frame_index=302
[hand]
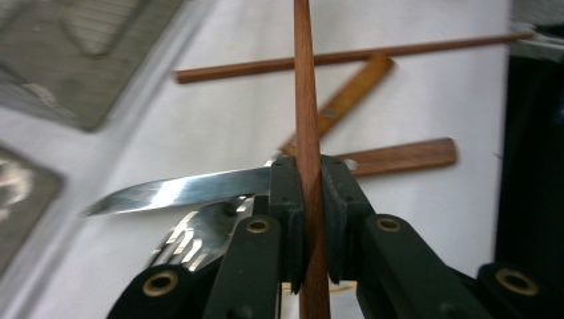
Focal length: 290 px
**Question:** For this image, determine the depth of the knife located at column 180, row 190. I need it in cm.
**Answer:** The image puts the knife located at column 180, row 190 at a depth of 15.4 centimetres.

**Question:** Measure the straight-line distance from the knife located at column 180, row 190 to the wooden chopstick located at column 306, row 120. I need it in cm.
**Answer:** The straight-line distance between the knife located at column 180, row 190 and the wooden chopstick located at column 306, row 120 is 8.5 centimetres.

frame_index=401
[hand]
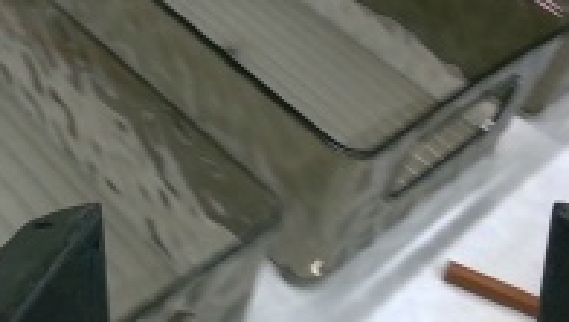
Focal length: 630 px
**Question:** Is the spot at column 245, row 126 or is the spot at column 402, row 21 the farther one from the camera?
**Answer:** Checking the spot at column 245, row 126 against the spot at column 402, row 21, the farther from the camera turns out to be the spot at column 402, row 21.

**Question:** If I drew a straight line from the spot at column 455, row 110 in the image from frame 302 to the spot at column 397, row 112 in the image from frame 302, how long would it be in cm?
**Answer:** The Euclidean distance from the spot at column 455, row 110 in the image from frame 302 to the spot at column 397, row 112 in the image from frame 302 measures 3.6 centimetres.

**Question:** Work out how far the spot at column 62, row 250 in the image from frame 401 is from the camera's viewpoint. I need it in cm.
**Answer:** The camera is separated from the spot at column 62, row 250 in the image from frame 401 by 8.0 centimetres.

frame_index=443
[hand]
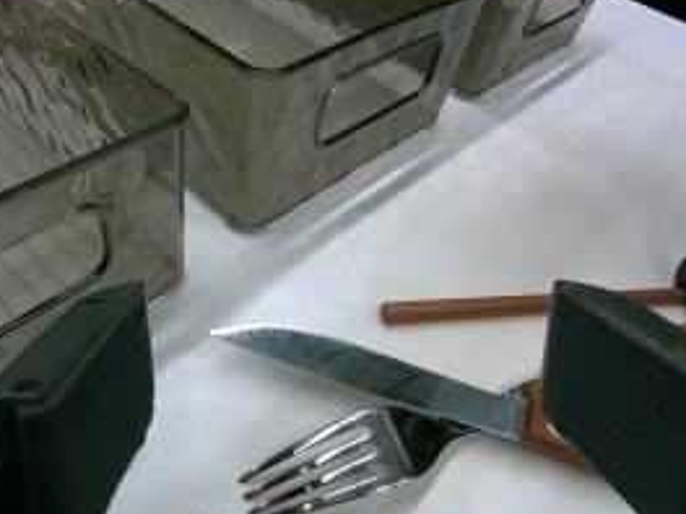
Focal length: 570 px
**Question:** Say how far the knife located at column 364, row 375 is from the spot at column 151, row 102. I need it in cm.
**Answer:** The spot at column 151, row 102 lies at a distance from the knife located at column 364, row 375 of about 11.0 centimetres.

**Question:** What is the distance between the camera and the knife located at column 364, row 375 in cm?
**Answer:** From the viewpoint of this photo, the knife located at column 364, row 375 is 18.7 centimetres away.

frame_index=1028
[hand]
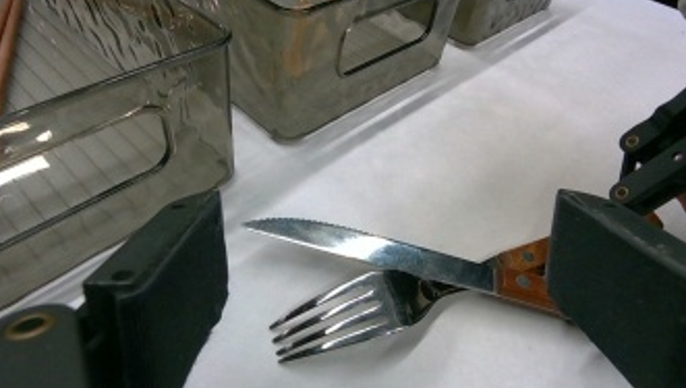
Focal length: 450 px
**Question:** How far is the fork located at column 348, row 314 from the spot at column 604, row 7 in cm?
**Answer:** The actual distance between the fork located at column 348, row 314 and the spot at column 604, row 7 is close to 44.6 centimetres.

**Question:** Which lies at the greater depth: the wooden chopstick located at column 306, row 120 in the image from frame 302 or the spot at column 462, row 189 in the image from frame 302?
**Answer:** As for the wooden chopstick located at column 306, row 120 in the image from frame 302 and the spot at column 462, row 189 in the image from frame 302, the farther away is the spot at column 462, row 189 in the image from frame 302.

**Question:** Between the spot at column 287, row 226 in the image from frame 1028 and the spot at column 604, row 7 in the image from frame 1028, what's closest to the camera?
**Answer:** The spot at column 287, row 226 in the image from frame 1028 and the spot at column 604, row 7 in the image from frame 1028 differ in depth, and the closer of them is the spot at column 287, row 226 in the image from frame 1028.

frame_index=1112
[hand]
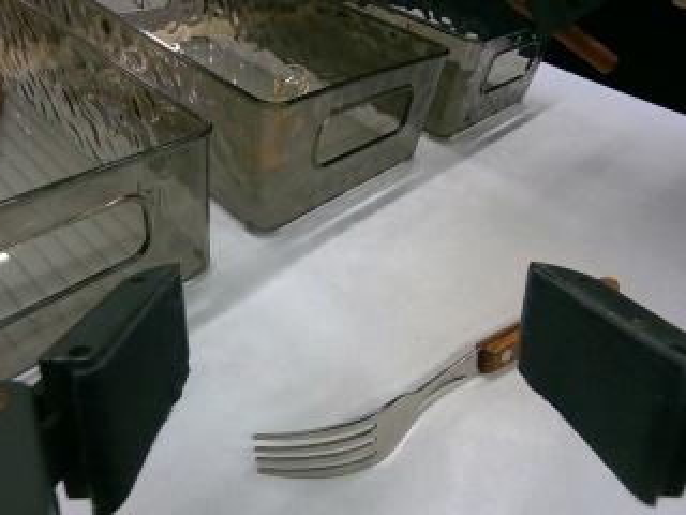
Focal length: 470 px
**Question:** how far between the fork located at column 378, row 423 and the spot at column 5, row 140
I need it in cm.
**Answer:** A straight line from the fork located at column 378, row 423 to the spot at column 5, row 140 would be 27.3 centimetres long.

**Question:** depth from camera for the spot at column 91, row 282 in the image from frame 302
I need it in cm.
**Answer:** The spot at column 91, row 282 in the image from frame 302 has a depth from the camera of 14.9 centimetres.

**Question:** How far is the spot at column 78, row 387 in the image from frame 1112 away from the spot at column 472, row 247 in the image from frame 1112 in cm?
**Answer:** Measured in 3D, the distance from the spot at column 78, row 387 in the image from frame 1112 to the spot at column 472, row 247 in the image from frame 1112 is 24.3 centimetres.

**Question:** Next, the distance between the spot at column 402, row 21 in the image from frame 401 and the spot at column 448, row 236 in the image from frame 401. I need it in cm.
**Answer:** As the crow flies, the spot at column 402, row 21 in the image from frame 401 to the spot at column 448, row 236 in the image from frame 401 is 12.5 centimetres.

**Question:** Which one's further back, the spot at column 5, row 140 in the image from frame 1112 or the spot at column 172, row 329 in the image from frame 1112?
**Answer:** Comparing the spot at column 172, row 329 in the image from frame 1112 and the spot at column 5, row 140 in the image from frame 1112, the more distant object is the spot at column 5, row 140 in the image from frame 1112.

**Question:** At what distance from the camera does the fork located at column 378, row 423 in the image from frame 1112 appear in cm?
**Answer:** The range from the camera to the fork located at column 378, row 423 in the image from frame 1112 is 18.3 centimetres.

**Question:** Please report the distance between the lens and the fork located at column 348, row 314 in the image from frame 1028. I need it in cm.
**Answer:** From the lens, the fork located at column 348, row 314 in the image from frame 1028 is about 16.9 centimetres away.

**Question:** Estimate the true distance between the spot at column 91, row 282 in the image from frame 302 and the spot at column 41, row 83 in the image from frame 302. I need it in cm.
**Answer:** The straight-line distance between the spot at column 91, row 282 in the image from frame 302 and the spot at column 41, row 83 in the image from frame 302 is 10.6 centimetres.

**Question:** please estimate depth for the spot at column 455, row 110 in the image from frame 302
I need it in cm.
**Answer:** The distance from the camera to the spot at column 455, row 110 in the image from frame 302 comes out to 17.8 centimetres.

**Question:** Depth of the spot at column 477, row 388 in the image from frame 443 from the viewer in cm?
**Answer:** In camera coordinates, the spot at column 477, row 388 in the image from frame 443 has a depth of 19.2 centimetres.

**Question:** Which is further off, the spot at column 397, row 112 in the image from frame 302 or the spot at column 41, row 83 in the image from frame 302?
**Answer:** Of the spot at column 397, row 112 in the image from frame 302 and the spot at column 41, row 83 in the image from frame 302, the camera is farther from the spot at column 397, row 112 in the image from frame 302.

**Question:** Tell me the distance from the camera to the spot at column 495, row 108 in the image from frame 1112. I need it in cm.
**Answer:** Along the camera's viewing axis, the spot at column 495, row 108 in the image from frame 1112 is 41.0 centimetres out.

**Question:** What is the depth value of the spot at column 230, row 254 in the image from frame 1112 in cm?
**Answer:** The spot at column 230, row 254 in the image from frame 1112 appears at a camera distance of 23.7 centimetres.

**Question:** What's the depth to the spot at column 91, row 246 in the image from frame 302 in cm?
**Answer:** The distance from the camera to the spot at column 91, row 246 in the image from frame 302 is 15.7 centimetres.

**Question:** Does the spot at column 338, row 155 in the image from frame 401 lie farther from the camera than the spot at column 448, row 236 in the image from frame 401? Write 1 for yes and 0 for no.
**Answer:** 0

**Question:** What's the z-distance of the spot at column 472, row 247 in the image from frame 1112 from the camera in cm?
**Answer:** The spot at column 472, row 247 in the image from frame 1112 is at a depth of 27.5 centimetres.

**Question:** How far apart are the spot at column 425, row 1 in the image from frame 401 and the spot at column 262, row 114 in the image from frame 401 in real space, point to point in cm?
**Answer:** The spot at column 262, row 114 in the image from frame 401 lies at a distance from the spot at column 425, row 1 in the image from frame 401 of about 15.5 centimetres.

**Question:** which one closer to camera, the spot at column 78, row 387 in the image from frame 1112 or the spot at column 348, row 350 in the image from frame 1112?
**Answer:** Weighing the spot at column 78, row 387 in the image from frame 1112 against the spot at column 348, row 350 in the image from frame 1112 for camera distance, the nearer is the spot at column 78, row 387 in the image from frame 1112.

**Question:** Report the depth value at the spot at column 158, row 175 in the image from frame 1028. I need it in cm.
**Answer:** Seen from the camera, the spot at column 158, row 175 in the image from frame 1028 lies at a depth of 18.1 centimetres.

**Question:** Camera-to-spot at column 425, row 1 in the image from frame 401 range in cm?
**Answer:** In camera coordinates, the spot at column 425, row 1 in the image from frame 401 has a depth of 32.7 centimetres.

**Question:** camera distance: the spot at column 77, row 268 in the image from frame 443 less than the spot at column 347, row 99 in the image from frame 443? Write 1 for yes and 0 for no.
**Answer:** 1

